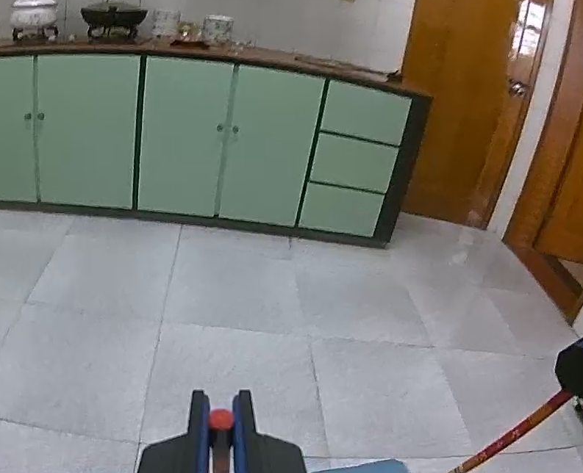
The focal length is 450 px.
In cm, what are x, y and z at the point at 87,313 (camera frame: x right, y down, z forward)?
(-66.7, 24.4, 136.4)

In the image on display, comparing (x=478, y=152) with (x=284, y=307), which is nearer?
(x=284, y=307)

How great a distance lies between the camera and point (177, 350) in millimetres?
1309

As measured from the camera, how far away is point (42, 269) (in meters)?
1.51

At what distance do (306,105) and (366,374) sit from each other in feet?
3.52

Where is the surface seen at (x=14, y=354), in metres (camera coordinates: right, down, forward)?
(-0.815, 0.335, 1.121)

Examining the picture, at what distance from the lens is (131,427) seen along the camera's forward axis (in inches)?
40.35

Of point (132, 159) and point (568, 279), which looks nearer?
point (132, 159)

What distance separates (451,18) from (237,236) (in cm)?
168.2

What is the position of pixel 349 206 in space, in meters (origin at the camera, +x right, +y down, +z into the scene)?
(0.267, -0.138, 2.058)

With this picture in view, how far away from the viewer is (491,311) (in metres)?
1.94

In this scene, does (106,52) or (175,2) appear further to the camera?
(175,2)

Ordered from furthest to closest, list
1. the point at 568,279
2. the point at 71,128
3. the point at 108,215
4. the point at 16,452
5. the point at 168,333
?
the point at 568,279, the point at 108,215, the point at 71,128, the point at 168,333, the point at 16,452

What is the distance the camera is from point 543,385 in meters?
1.54

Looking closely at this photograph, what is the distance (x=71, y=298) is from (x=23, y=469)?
695 mm

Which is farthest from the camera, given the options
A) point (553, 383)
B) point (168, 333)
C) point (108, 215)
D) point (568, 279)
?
point (568, 279)

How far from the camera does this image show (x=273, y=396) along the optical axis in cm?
123.8

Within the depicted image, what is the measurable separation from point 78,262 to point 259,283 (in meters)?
0.71

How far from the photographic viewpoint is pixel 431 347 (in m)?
1.60

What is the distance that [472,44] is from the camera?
2259 mm

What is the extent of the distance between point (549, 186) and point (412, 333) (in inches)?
66.14

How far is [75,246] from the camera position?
1689 millimetres

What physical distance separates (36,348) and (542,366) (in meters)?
1.93
